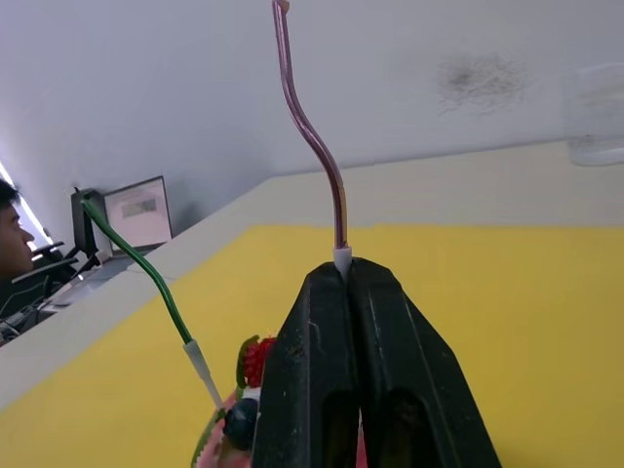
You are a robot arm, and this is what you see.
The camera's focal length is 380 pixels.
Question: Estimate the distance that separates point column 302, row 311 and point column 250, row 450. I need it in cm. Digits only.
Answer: 6.9

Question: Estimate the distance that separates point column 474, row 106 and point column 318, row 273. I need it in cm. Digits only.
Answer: 56.8

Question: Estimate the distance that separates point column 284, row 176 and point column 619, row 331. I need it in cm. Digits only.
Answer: 71.2

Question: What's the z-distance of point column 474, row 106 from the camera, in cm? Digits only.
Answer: 55.9

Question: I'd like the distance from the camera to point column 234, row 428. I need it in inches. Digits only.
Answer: 4.7

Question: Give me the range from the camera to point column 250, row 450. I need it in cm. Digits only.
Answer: 11.6

